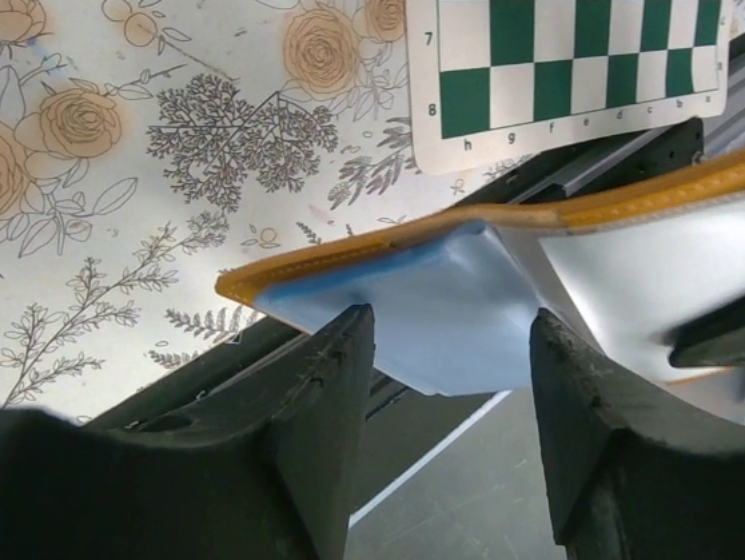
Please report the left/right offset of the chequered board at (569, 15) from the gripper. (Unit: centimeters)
Right by 7.4 cm.
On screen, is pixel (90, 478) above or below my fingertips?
Below.
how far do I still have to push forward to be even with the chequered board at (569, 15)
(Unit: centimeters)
Around 26.6 cm.
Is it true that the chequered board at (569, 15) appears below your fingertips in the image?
No.
